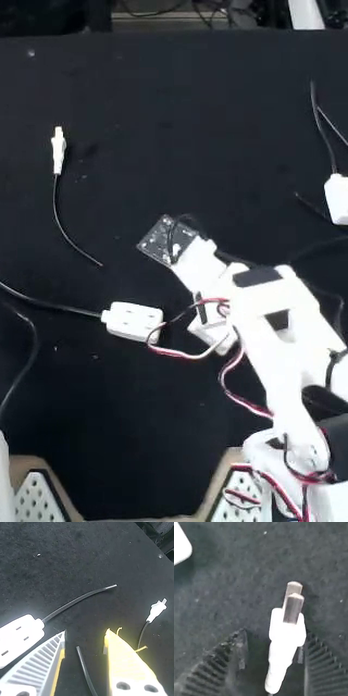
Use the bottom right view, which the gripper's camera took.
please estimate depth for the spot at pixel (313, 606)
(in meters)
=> 0.113 meters.
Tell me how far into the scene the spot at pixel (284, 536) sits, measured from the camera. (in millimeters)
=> 102 millimeters.
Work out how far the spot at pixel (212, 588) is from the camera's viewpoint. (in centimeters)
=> 10.8 centimeters.
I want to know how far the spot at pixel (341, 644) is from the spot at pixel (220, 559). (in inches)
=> 2.8 inches.
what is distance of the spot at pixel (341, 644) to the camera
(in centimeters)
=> 12.0 centimeters.
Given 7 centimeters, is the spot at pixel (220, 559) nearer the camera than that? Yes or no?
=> No.
